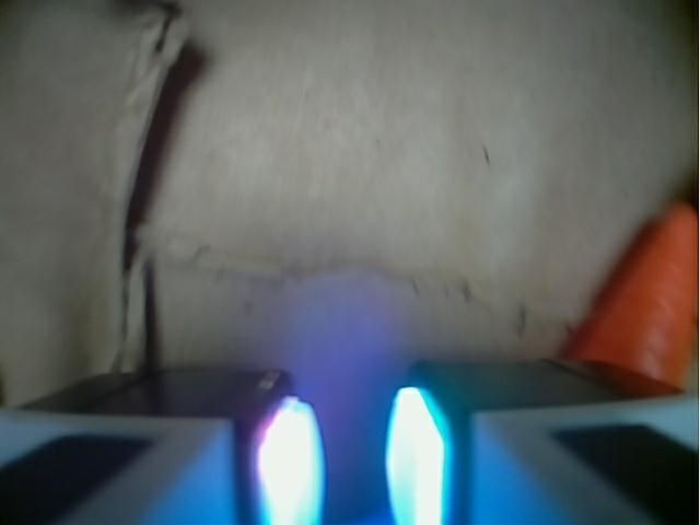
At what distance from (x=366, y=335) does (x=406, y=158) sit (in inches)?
1.34

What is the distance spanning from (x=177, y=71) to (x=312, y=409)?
0.218 ft

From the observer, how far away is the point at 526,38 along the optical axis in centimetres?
6.5

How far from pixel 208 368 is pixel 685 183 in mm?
107

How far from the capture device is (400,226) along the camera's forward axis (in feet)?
0.222

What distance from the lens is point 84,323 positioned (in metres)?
0.063

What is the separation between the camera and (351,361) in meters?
0.070

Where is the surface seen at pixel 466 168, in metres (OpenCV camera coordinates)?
(0.025, -0.019, 0.068)

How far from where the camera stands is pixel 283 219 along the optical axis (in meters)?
0.066

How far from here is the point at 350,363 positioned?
70 millimetres

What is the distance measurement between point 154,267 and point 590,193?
0.085 m

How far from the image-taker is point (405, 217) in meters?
0.068

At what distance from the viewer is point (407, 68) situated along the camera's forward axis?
0.211 feet

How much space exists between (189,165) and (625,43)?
0.294ft

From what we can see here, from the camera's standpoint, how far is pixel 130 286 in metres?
0.063

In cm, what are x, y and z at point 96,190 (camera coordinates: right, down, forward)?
(-4.0, -1.3, 5.9)

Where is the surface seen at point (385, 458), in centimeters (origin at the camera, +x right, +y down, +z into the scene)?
(1.1, 3.9, 7.3)

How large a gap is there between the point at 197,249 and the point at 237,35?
38 millimetres
